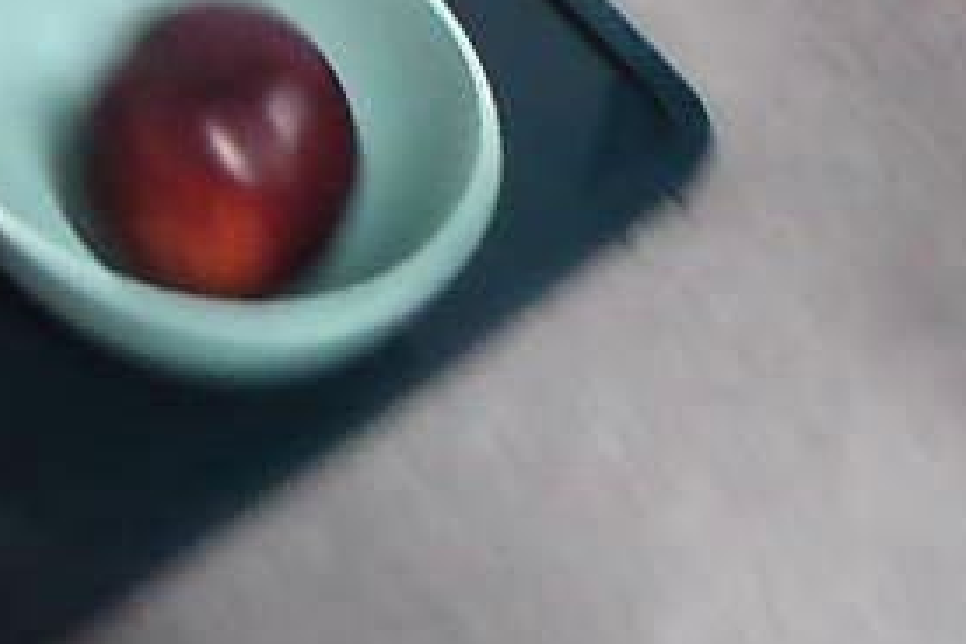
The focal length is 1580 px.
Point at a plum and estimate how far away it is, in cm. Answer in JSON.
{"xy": [225, 141], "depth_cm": 34.6}
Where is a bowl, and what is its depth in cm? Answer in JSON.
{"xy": [414, 40], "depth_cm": 38.6}
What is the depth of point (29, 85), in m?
0.368
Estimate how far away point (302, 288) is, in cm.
38.2
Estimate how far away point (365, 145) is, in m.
0.395
